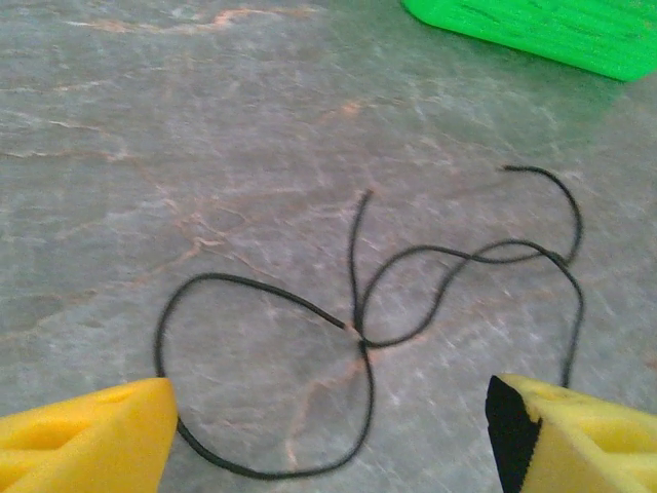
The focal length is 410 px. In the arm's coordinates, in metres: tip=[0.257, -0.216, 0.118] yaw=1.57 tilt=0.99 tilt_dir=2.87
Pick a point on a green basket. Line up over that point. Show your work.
Green basket: at (601, 36)
Where the gripper would land: (245, 427)
Offset right in the picture ≈ 0.291 m
Offset up in the picture ≈ 0.332 m
Picture right, in the arm's axes = (cos(yaw), sin(yaw)) = (cos(1.57), sin(1.57)) = (0.001, 1.000)
Picture up, in the arm's axes = (-sin(yaw), cos(yaw)) = (-1.000, 0.001)
Move = offset right · picture right + offset up · picture up = 0.291 · (0.001, 1.000) + 0.332 · (-1.000, 0.001) = (-0.332, 0.291) m
New position = tip + move = (0.257, -0.216) + (-0.332, 0.291) = (-0.075, 0.075) m
Length of the move = √((-0.332)² + 0.291²) = 0.441 m
Lined up to begin with (within 0.02 m)? 0.441 ≥ 0.02, so no
